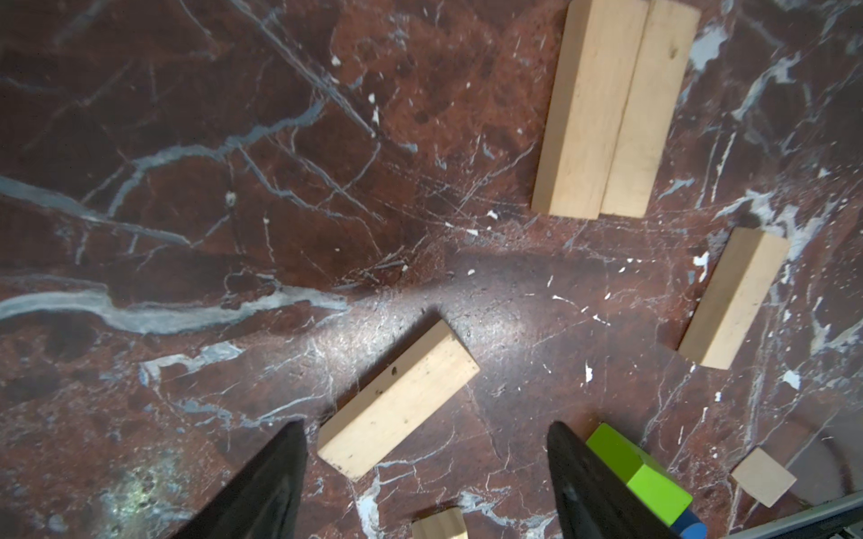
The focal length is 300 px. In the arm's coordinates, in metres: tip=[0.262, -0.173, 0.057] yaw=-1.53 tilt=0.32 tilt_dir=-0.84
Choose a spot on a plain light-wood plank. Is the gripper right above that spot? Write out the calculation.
Plain light-wood plank: pixel (436, 365)
Going straight down, the gripper lands at: (404, 370)
Offset right in the image ≈ 0.014 m
Offset up in the image ≈ 0.000 m
Image right, in the arm's axes = (cos(yaw), sin(yaw)) = (cos(-1.53), sin(-1.53)) = (0.041, -0.999)
Image up, in the arm's axes = (-sin(yaw), cos(yaw)) = (0.999, 0.041)
Move = offset right * image right + offset up * image up = 0.014 * (0.041, -0.999) + 0.000 * (0.999, 0.041) = (0.001, -0.014) m
Goal = tip + move = (0.262, -0.173) + (0.001, -0.014) = (0.263, -0.187) m
Distance to move = sqrt(0.001^2 + (-0.014)^2) = 0.014 m
Lined up (within 0.02 m)? 0.014 < 0.02, so yes
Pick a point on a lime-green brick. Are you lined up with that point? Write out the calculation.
Lime-green brick: pixel (625, 457)
Going straight down, the gripper lands at: (404, 370)
Offset right in the image ≈ 0.123 m
Offset up in the image ≈ -0.067 m
Image right, in the arm's axes = (cos(yaw), sin(yaw)) = (cos(-1.53), sin(-1.53)) = (0.041, -0.999)
Image up, in the arm's axes = (-sin(yaw), cos(yaw)) = (0.999, 0.041)
Move = offset right * image right + offset up * image up = 0.123 * (0.041, -0.999) + (-0.067) * (0.999, 0.041) = (-0.062, -0.126) m
Goal = tip + move = (0.262, -0.173) + (-0.062, -0.126) = (0.200, -0.299) m
Distance to move = sqrt((-0.062)^2 + (-0.126)^2) = 0.140 m
Lined up (within 0.02 m)? 0.140 >= 0.02, so no
